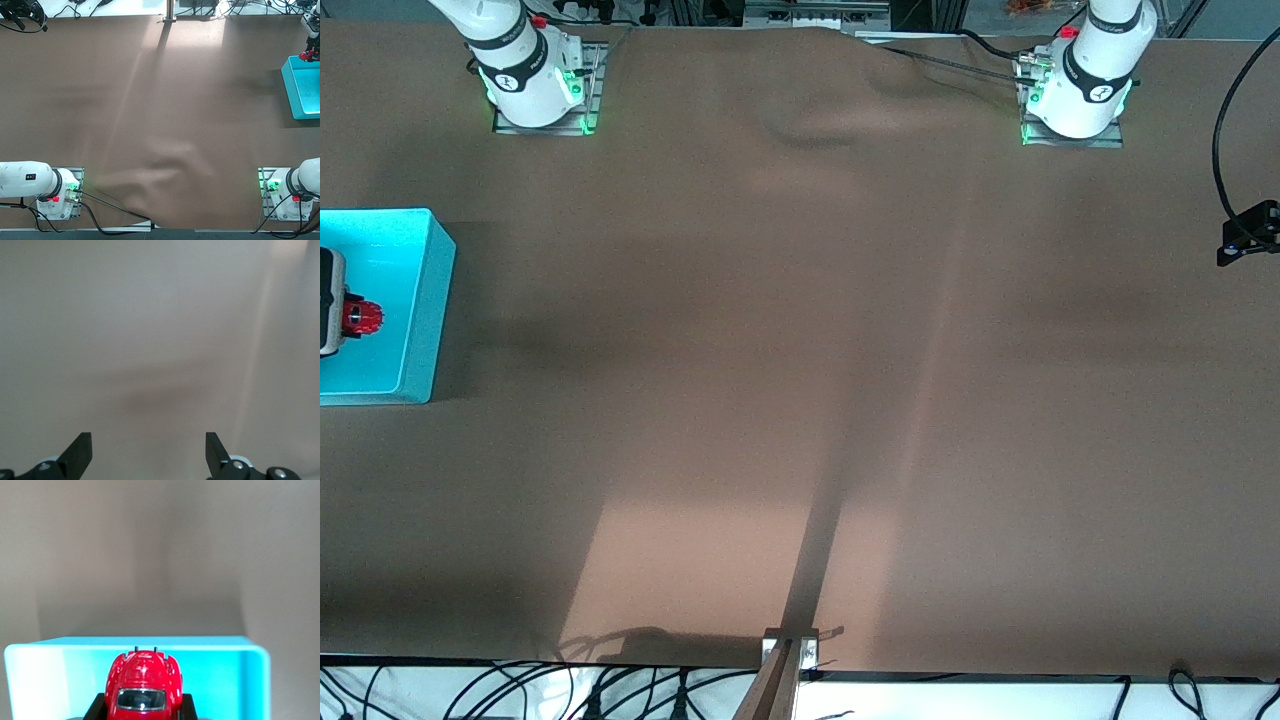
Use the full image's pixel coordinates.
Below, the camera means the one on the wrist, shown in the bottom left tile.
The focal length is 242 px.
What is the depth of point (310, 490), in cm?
26.0
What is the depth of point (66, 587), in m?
0.343
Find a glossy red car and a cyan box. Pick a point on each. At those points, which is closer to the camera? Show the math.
Glossy red car: pixel (143, 712), depth: about 12.5 cm
Cyan box: pixel (42, 674), depth: about 29.7 cm
Compare the depths: 12.5 < 29.7
Answer: glossy red car
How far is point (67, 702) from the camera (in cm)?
34.2
